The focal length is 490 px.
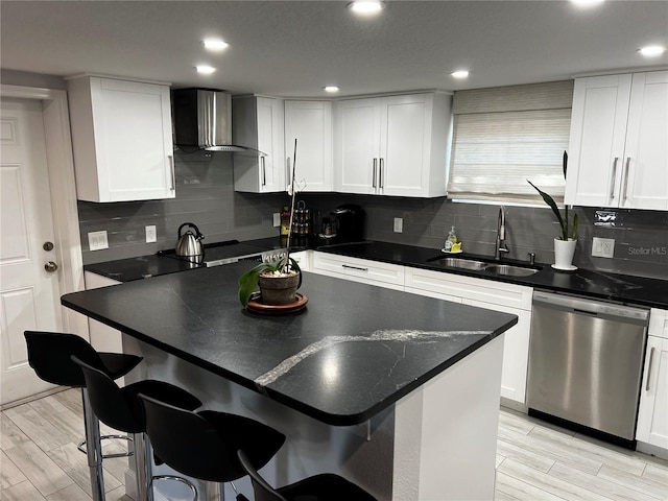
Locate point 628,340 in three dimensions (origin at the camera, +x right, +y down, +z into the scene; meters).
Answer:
(1.67, 0.51, 2.79)

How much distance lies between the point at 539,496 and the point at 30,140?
3846 mm

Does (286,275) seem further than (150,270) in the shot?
No

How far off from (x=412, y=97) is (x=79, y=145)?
2.46 meters

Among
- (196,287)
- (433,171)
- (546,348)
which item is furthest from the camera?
(433,171)

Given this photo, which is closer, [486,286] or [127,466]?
[127,466]

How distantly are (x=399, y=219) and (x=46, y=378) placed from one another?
123 inches

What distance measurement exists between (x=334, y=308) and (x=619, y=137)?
7.17ft

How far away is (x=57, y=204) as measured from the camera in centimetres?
351

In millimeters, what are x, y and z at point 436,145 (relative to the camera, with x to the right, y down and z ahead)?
(824, -840, 3941)

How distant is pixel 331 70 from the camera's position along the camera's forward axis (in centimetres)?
299

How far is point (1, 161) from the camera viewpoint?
3.28m

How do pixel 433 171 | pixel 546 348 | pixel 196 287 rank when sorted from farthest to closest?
pixel 433 171 > pixel 546 348 > pixel 196 287

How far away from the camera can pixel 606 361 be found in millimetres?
2893

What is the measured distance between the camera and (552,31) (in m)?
2.07

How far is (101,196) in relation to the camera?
10.8ft

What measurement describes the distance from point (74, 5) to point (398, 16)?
46.3 inches

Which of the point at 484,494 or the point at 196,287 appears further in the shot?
the point at 196,287

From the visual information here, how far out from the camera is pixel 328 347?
5.50ft

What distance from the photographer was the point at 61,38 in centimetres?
223

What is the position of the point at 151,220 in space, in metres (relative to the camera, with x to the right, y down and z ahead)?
(-1.45, -0.24, 3.92)

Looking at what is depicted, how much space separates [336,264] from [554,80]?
2.15 meters

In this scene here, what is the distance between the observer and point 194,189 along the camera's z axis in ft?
13.8
